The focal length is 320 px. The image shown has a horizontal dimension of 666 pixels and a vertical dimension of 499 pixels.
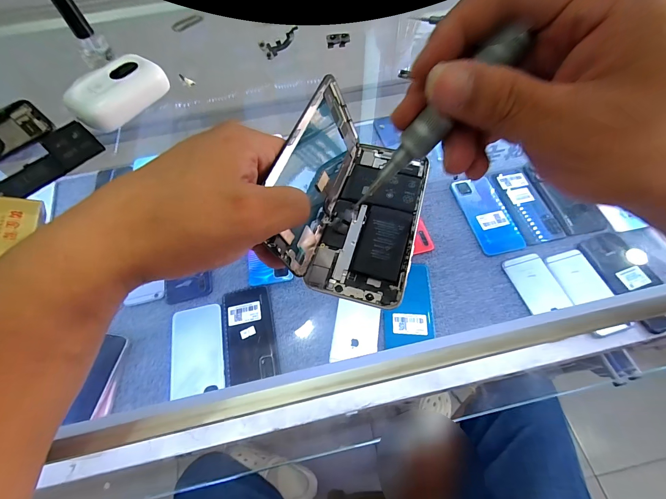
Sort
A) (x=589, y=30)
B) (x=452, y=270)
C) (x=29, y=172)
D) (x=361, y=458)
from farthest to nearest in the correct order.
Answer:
1. (x=361, y=458)
2. (x=452, y=270)
3. (x=29, y=172)
4. (x=589, y=30)

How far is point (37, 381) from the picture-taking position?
13.3cm

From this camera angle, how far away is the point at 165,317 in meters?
0.50

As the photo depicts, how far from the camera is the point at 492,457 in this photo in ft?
1.65

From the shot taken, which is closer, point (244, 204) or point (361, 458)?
point (244, 204)

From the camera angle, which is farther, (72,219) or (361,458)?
(361,458)

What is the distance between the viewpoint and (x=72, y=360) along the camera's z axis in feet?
0.49

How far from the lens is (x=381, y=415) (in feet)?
3.13

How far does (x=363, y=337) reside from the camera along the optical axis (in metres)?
0.47

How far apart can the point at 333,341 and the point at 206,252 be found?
0.35 m

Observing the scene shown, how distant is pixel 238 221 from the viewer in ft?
0.47

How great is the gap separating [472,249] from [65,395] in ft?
1.74

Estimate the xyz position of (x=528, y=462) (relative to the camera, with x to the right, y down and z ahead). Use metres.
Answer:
(0.292, 0.318, 0.471)

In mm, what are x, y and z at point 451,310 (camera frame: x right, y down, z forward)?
(184, 94, 488)

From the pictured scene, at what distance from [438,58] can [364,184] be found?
12.1cm

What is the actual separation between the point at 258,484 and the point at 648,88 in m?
0.67

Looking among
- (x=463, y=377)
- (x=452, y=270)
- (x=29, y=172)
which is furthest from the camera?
(x=452, y=270)

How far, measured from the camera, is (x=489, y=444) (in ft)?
1.68

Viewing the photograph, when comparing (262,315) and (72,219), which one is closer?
(72,219)

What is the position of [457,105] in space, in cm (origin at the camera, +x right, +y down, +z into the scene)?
(5.7, -6.5, 14.3)

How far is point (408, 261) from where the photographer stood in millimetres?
223

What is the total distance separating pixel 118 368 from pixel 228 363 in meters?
0.16

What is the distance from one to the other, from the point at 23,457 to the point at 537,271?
593 mm
